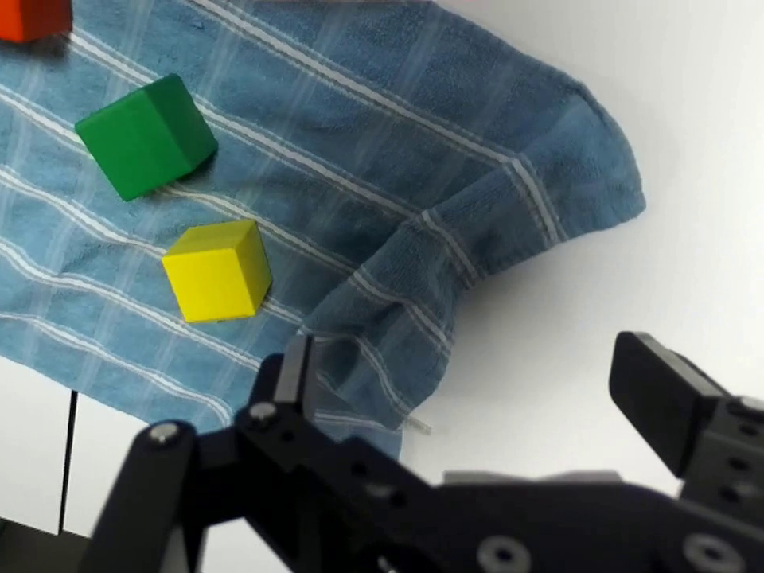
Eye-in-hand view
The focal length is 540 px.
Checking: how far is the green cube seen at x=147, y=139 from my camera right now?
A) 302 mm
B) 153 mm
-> A)
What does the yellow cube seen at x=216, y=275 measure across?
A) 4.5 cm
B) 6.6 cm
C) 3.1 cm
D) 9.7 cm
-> B)
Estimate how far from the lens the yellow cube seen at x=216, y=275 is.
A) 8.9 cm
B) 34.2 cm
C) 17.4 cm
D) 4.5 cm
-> B)
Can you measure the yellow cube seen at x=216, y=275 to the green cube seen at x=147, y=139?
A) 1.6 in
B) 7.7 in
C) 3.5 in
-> C)
